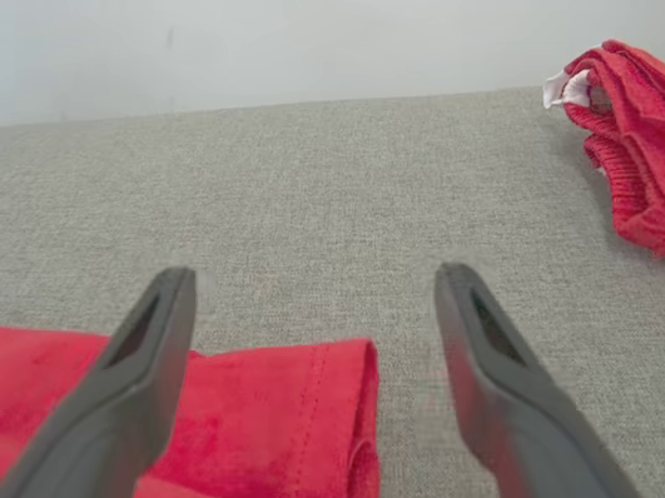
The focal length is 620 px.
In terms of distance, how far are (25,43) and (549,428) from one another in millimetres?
580

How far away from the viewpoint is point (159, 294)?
102 mm

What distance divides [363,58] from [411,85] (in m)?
0.047

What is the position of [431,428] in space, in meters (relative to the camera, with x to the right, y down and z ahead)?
(0.029, 0.052, 0.178)

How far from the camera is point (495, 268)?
0.754 feet

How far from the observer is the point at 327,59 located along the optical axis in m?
0.526

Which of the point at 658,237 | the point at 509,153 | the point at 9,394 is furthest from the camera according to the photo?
the point at 509,153

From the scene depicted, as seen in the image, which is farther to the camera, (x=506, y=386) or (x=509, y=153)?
(x=509, y=153)

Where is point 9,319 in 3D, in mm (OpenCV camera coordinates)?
(-120, 26, 227)

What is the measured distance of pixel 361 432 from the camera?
16.5cm

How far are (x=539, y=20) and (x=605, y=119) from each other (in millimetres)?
273

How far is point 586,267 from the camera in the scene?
22.8cm

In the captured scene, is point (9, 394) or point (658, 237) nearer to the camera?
point (9, 394)

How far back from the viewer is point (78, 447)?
0.072 metres

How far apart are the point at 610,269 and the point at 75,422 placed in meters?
0.202

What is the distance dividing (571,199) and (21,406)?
0.728 ft

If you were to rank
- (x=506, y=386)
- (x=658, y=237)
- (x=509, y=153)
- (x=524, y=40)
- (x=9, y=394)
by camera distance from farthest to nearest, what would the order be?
(x=524, y=40) → (x=509, y=153) → (x=658, y=237) → (x=9, y=394) → (x=506, y=386)

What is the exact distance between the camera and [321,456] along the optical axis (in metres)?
0.156

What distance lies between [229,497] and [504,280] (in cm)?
12.4

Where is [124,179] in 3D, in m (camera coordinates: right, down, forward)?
(-0.105, -0.035, 0.311)

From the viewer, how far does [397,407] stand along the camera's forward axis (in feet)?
0.604

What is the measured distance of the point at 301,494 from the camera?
5.88 inches

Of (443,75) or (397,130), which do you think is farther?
(443,75)
